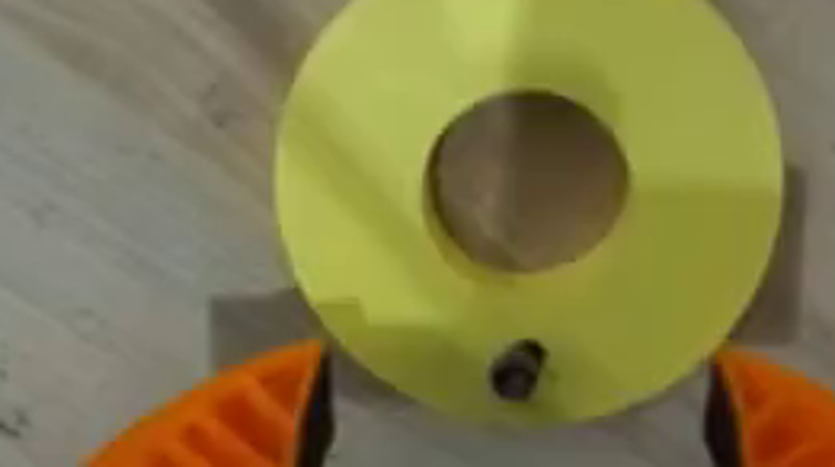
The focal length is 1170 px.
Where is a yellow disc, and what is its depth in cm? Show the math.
Pixel: (555, 14)
Edge pixels: (276, 179), (782, 179)
Span in pixels = 782 − 276 = 506 px
True span ≈ 9.0 cm
Depth = focal length × true span / span in pixels = 1170 × 9.0 / 506 = 20.8 cm
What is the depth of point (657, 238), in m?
0.211
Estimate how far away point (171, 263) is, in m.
0.231
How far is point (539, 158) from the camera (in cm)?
22.0
